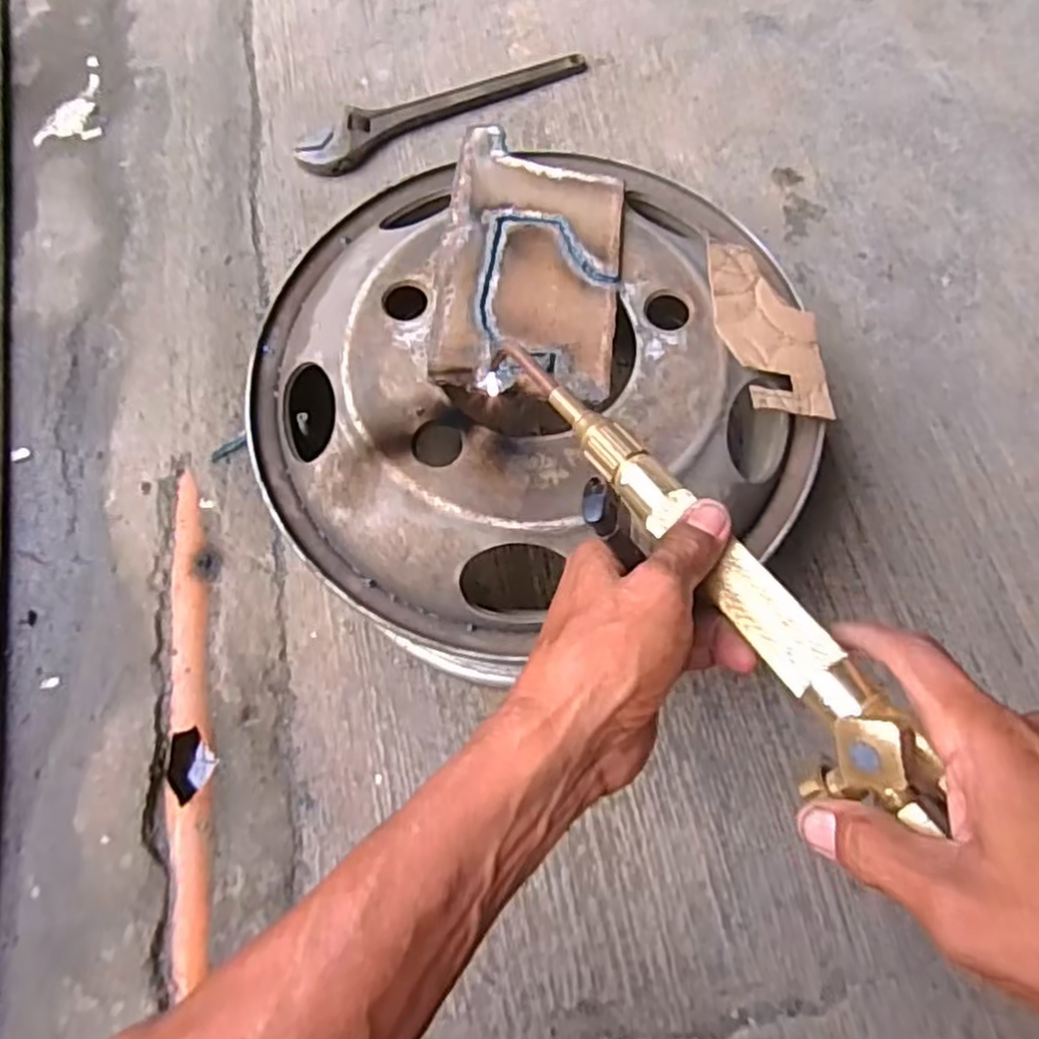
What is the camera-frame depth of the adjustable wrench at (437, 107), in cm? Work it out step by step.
Edge pixels: (304, 170), (578, 54)
Physical span parallel to the image plane ≈ 37.0 cm
Apparent span = sqrt((578 - 304)^2 + (170 - 54)^2) = 298 px
Focal length ≈ 750 px
Depth = focal length * physical span / apparent span = 750 * 37.0 / 298 = 93.1 cm
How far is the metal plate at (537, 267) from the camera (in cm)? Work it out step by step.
Edge pixels: (495, 127), (473, 401)
Physical span parallel to the image plane ≈ 20.9 cm
Apparent span = sqrt((495 - 473)^2 + (401 - 127)^2) = 275 px
Depth = focal length * physical span / apparent span = 750 * 20.9 / 275 = 57.0 cm
